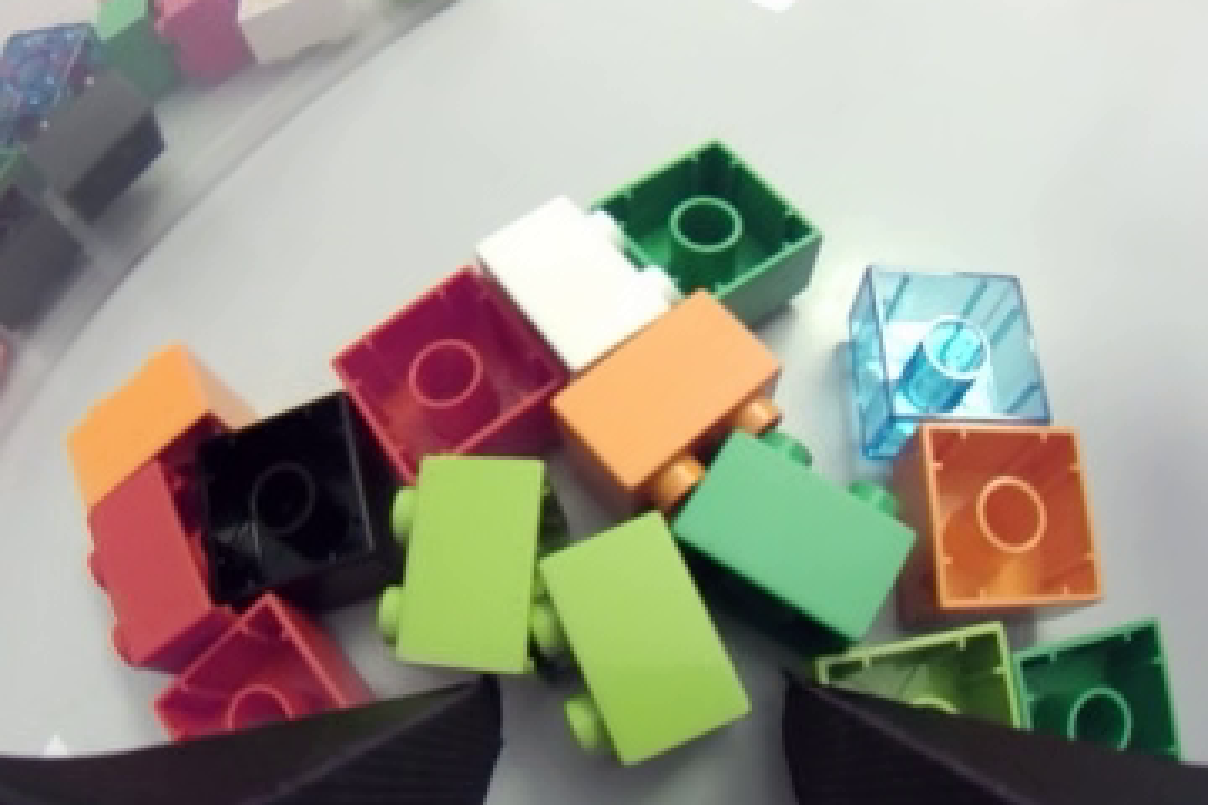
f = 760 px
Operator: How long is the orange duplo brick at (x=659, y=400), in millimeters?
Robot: 33mm
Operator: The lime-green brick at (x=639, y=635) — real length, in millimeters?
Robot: 31mm
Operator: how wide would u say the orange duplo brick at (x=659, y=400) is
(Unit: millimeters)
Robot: 20mm
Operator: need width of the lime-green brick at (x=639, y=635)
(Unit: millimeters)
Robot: 19mm
